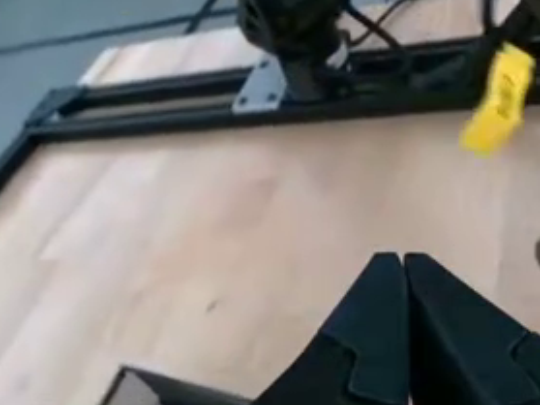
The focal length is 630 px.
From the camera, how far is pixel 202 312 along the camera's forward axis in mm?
460

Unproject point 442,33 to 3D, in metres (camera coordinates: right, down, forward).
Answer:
(0.155, -0.151, 0.543)

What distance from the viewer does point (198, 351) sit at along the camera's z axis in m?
0.438

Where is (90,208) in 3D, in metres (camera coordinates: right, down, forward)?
(-0.166, 0.004, 0.610)

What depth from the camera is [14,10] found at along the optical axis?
12.546ft

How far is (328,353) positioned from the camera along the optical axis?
7.1 cm

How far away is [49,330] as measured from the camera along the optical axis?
1.700ft

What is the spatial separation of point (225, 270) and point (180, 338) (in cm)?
5.8

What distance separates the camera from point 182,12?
9.376ft

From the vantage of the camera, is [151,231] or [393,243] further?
[151,231]

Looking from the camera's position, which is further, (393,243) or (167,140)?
(167,140)

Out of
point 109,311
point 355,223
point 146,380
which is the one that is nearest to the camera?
point 146,380

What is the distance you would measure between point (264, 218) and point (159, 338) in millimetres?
117

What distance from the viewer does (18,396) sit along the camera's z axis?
0.484m

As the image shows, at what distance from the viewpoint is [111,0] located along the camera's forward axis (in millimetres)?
3304

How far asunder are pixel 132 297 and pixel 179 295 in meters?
0.043

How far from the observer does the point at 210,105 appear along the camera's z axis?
608 millimetres

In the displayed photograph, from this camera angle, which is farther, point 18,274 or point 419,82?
point 18,274

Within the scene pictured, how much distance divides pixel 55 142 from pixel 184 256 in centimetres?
29.5

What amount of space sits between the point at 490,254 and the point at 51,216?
0.423 meters

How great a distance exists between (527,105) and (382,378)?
0.438 m

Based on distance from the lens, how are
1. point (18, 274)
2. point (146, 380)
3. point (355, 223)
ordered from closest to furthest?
point (146, 380)
point (355, 223)
point (18, 274)

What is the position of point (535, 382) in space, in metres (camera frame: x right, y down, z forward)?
(0.027, 0.018, 0.061)
